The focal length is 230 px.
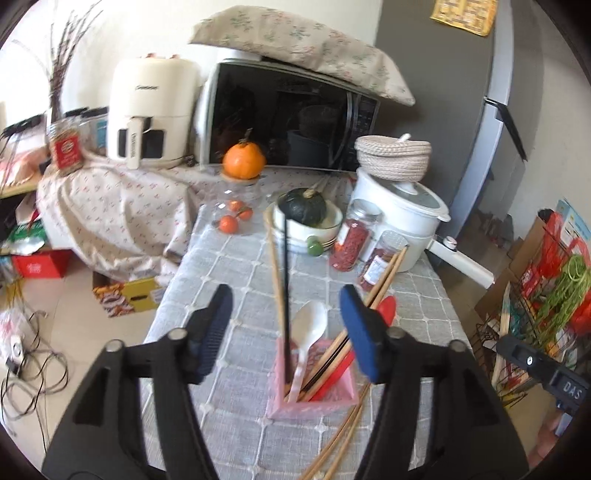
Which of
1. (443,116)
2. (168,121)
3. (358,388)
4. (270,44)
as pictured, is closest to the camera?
(358,388)

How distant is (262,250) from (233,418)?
322 millimetres

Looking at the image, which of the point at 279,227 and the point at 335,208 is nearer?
the point at 279,227

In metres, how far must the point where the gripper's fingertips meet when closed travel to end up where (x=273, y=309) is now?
0.238

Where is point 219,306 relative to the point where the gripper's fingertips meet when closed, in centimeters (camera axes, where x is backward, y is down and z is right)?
(3.7, -0.2, -2.9)

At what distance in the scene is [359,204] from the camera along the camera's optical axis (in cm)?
40.2

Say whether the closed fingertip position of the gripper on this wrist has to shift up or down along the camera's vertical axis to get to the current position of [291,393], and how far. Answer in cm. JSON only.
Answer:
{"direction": "down", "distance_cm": 13.3}

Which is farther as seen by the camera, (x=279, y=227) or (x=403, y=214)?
(x=279, y=227)

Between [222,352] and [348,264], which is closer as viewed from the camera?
[222,352]

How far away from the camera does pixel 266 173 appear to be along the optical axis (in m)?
0.568

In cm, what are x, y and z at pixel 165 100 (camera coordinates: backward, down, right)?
(-40.4, -30.3, -27.5)

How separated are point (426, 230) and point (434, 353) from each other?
41.5 cm

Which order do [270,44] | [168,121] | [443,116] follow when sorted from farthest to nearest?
[443,116] > [168,121] > [270,44]

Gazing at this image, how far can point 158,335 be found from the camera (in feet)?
0.864

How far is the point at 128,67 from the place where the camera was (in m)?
0.317

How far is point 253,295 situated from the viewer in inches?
14.38

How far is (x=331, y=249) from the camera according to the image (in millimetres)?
474

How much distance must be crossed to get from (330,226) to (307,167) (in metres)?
0.210

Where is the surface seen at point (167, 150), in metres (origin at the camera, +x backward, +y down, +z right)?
(-0.480, -0.202, -0.290)

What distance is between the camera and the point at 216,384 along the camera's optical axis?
23.0cm

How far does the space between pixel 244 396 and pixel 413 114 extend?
0.855m

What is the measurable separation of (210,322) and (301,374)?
167 millimetres

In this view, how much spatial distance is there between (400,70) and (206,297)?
3.022 feet

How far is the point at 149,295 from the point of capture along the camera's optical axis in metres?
0.560

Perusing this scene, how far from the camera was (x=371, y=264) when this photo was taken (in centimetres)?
40.2

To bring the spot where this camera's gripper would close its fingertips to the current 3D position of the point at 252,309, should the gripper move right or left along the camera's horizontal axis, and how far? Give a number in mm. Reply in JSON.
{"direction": "left", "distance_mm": 52}

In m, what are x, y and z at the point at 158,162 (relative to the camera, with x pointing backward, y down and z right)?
(-0.479, -0.172, -0.313)
